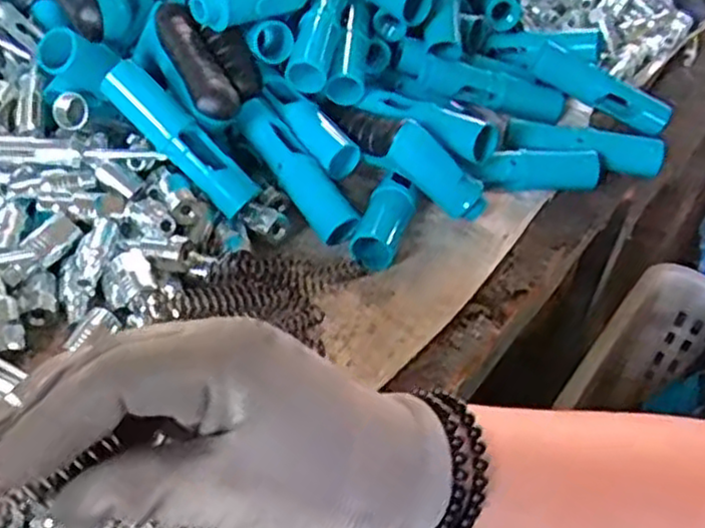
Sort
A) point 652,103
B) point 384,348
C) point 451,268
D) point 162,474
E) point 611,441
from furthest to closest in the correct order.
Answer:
point 652,103
point 451,268
point 384,348
point 611,441
point 162,474

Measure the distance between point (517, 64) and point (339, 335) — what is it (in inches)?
13.21

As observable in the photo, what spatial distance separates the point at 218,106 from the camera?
0.496 metres

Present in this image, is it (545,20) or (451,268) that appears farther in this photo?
(545,20)

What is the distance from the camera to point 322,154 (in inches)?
20.52

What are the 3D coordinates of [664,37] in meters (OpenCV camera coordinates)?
(0.298, -0.217, 0.696)

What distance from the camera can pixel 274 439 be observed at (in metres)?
0.236

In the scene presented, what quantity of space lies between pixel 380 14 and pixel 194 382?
45.9 centimetres

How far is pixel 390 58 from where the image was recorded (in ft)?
2.043

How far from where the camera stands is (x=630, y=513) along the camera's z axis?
305mm

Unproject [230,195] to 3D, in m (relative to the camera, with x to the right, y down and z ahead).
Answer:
(-0.081, -0.045, 0.483)

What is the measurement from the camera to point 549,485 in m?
0.306

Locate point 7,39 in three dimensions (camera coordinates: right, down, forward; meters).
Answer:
(-0.281, -0.183, 0.595)

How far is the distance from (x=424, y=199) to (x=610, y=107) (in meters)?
0.220

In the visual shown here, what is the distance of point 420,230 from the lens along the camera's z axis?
0.526 meters

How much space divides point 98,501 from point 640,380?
3.196ft

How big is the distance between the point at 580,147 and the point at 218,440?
16.77 inches

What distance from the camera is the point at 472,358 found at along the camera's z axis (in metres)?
0.448

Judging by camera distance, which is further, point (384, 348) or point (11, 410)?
point (384, 348)

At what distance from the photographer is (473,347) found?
0.453 m

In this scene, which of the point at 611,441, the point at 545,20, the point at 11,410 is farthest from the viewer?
the point at 545,20

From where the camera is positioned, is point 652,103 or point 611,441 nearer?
point 611,441

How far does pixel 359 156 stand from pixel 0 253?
0.245 meters
